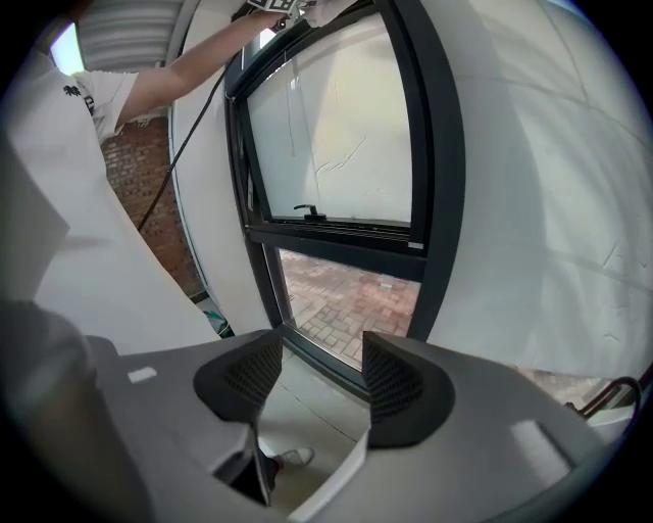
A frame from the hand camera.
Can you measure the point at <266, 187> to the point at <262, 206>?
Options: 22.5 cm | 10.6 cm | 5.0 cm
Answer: 10.6 cm
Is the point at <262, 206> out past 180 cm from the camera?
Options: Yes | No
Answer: No
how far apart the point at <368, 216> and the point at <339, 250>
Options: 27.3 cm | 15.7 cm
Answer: 15.7 cm
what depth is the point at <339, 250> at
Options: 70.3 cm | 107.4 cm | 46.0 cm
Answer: 46.0 cm
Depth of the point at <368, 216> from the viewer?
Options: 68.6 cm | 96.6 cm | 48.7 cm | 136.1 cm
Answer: 48.7 cm
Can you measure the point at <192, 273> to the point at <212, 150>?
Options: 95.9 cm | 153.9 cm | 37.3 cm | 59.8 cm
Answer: 153.9 cm
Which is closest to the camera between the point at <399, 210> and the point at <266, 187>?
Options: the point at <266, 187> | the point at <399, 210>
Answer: the point at <399, 210>
